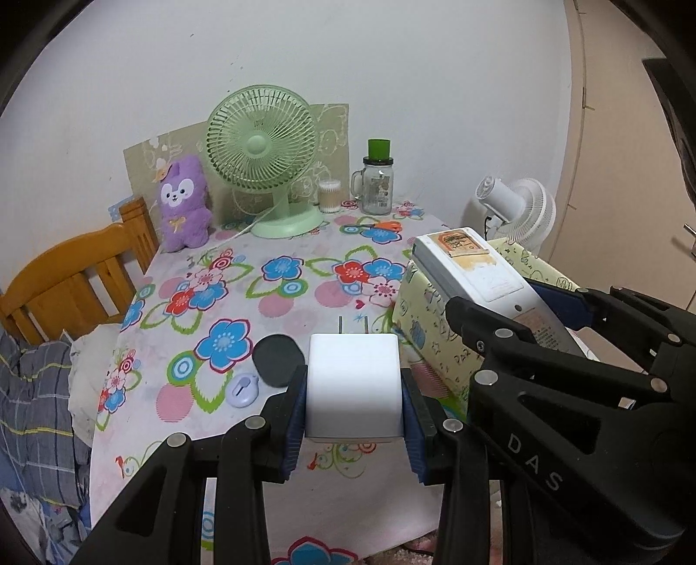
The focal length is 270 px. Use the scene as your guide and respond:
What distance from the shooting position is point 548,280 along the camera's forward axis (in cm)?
28.5

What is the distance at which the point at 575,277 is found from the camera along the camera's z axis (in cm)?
93.6

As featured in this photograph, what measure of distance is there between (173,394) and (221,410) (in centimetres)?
7.5

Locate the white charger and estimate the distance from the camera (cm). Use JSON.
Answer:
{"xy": [353, 385], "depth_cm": 10.1}

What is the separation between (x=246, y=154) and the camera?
385mm

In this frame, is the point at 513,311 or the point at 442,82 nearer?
the point at 513,311

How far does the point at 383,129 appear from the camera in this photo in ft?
2.029

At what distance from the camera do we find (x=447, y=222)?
2.914ft

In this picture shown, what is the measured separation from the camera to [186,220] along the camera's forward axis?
49.5 cm

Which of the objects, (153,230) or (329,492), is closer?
(329,492)

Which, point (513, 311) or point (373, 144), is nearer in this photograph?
point (513, 311)

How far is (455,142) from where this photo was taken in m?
0.697

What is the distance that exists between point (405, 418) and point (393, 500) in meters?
0.153

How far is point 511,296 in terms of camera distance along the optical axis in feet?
0.389

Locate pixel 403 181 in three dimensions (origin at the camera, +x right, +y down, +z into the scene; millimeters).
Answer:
(158, -371, 738)

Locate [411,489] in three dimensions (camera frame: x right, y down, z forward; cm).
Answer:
(5.3, 16.2, 18.9)

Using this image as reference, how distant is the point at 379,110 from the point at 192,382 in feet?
2.422

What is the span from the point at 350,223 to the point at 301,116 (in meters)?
0.273
